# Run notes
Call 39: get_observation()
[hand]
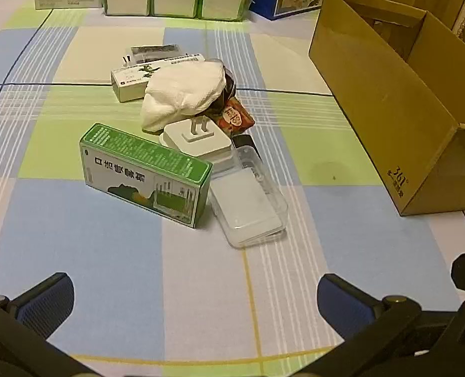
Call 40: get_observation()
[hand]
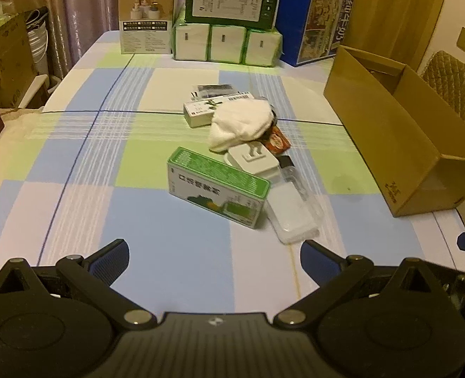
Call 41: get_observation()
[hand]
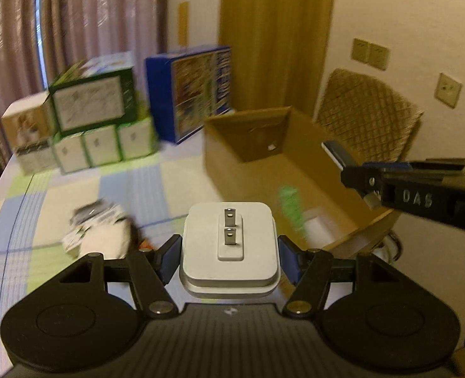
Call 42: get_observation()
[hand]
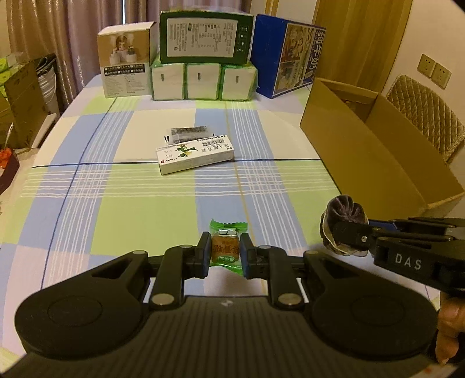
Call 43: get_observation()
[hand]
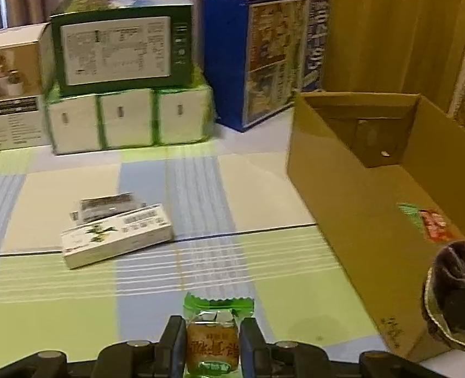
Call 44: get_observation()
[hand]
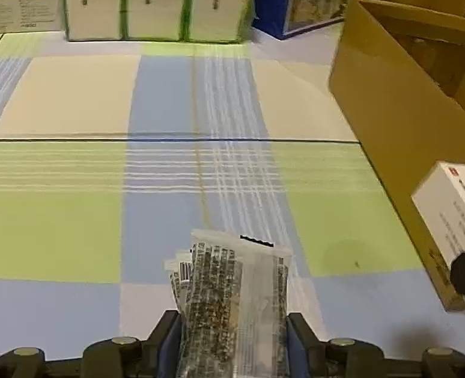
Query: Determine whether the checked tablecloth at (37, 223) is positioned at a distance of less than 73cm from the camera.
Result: Yep
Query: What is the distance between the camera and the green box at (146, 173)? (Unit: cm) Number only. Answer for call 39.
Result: 30
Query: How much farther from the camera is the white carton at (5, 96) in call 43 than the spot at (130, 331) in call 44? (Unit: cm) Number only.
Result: 27
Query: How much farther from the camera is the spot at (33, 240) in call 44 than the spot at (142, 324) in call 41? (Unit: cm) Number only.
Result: 29
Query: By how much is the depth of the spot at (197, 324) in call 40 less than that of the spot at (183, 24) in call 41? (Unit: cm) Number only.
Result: 81
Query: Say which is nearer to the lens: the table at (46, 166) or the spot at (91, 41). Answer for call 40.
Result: table at (46, 166)
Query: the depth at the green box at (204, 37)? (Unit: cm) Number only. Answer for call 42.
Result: 40
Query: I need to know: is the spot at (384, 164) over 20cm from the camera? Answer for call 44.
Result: Yep
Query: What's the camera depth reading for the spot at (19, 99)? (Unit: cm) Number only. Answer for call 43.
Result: 58
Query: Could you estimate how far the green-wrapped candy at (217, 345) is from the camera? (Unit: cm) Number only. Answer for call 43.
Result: 14
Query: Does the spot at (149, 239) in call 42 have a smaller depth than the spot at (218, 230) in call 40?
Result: Yep
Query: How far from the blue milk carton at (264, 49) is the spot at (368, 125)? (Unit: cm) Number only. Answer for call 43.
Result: 21
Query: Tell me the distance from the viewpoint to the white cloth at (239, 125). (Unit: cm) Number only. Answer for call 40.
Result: 36
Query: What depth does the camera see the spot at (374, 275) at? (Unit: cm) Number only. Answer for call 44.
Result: 36
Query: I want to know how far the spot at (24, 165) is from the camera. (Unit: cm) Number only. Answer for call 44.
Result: 40
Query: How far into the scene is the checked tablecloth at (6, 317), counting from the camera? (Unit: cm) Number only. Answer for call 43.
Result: 37
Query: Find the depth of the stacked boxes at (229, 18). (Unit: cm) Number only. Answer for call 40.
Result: 50
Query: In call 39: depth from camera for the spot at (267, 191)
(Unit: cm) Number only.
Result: 38
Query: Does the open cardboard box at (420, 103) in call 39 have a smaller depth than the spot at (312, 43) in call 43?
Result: Yep
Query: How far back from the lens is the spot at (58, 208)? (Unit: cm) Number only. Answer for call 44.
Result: 37
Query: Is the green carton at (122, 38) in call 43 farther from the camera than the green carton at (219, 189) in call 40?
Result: Yep
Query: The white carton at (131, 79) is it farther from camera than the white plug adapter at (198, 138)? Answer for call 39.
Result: Yep
